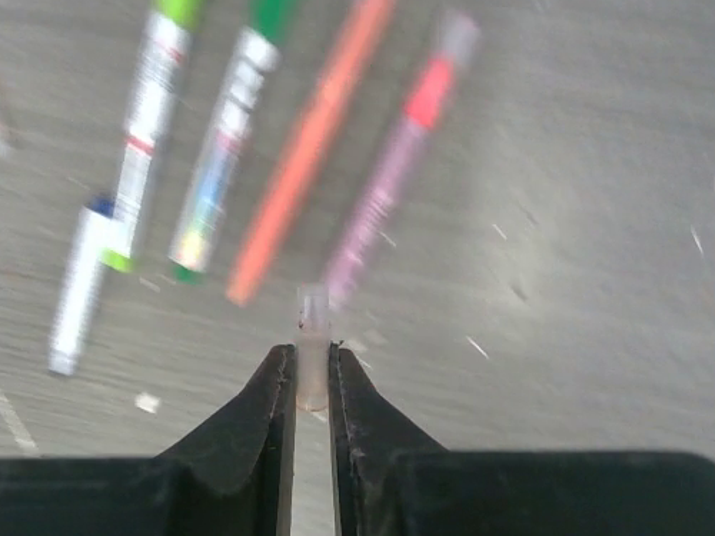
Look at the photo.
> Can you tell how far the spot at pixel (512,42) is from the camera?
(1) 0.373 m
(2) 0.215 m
(2) 0.215 m
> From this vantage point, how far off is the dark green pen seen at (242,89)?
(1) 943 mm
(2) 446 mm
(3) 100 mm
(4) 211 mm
(4) 211 mm
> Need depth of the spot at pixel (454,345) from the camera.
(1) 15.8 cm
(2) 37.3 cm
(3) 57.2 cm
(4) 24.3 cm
(4) 24.3 cm
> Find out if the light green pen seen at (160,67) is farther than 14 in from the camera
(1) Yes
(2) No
(2) No
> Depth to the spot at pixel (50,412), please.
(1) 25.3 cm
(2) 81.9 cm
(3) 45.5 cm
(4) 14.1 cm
(1) 25.3 cm
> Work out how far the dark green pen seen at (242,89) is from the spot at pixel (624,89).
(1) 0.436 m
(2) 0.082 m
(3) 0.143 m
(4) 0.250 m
(3) 0.143 m
